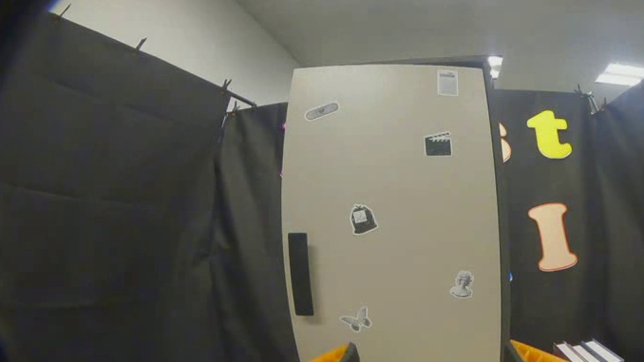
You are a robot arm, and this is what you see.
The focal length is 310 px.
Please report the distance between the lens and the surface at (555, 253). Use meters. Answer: 0.923
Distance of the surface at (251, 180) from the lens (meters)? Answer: 1.247
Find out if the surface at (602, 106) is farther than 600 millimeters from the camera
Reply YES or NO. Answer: YES
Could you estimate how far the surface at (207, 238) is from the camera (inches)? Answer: 47.2
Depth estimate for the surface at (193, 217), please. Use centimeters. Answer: 117.8
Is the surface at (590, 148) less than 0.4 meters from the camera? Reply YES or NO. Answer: NO
